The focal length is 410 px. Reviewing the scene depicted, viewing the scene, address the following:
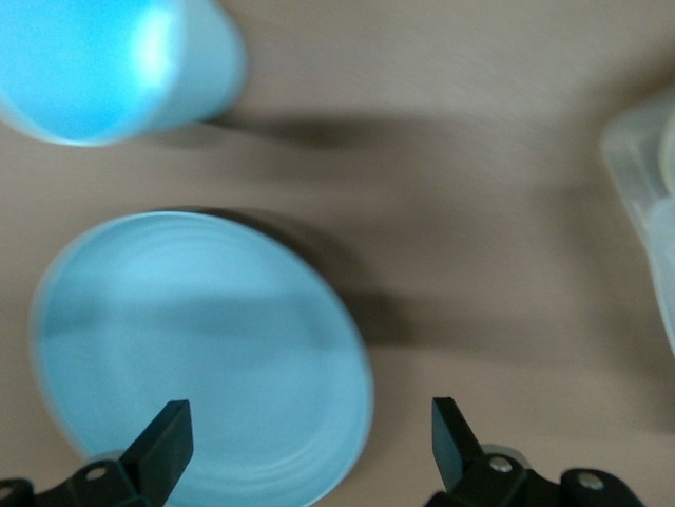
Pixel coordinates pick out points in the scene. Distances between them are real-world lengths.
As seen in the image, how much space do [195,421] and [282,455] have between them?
0.197ft

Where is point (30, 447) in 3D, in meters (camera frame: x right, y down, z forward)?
(-0.225, 0.139, 0.294)

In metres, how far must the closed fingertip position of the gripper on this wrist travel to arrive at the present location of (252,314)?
0.086

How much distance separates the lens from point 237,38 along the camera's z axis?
0.194 meters

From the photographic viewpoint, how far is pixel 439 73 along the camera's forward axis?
0.612 feet

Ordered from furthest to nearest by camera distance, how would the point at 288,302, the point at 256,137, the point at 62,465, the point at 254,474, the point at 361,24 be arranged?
the point at 62,465, the point at 254,474, the point at 288,302, the point at 256,137, the point at 361,24

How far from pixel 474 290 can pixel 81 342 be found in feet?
0.788

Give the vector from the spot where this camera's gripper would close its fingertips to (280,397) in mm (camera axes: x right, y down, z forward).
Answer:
(-26, 27, 85)

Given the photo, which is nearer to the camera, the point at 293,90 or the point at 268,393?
the point at 293,90

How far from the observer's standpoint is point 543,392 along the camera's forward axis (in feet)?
0.736

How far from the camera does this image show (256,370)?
24.5 centimetres

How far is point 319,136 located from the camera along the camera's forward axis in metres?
0.204

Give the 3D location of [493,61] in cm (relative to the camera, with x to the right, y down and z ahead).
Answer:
(6.9, -8.7, 18.2)

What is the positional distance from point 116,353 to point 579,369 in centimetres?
27.4

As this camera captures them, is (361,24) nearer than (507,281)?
Yes

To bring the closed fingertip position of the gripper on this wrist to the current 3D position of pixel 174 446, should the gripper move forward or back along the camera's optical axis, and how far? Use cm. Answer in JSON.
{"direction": "back", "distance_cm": 3.1}

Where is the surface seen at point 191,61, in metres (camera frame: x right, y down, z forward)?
(-0.056, -0.073, 0.153)

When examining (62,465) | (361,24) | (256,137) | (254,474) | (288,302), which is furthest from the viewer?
(62,465)

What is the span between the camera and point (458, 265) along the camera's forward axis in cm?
21.2

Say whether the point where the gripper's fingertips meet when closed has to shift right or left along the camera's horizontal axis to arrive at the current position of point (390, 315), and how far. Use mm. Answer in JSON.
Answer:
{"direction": "right", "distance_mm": 39}

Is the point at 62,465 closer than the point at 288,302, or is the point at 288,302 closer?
the point at 288,302

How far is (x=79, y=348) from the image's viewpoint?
25.7 centimetres

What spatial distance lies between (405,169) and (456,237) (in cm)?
4.3

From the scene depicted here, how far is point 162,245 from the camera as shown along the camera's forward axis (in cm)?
23.2

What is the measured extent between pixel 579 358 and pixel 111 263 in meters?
0.268

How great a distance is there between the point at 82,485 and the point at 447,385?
183 mm

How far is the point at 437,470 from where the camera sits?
0.818 feet
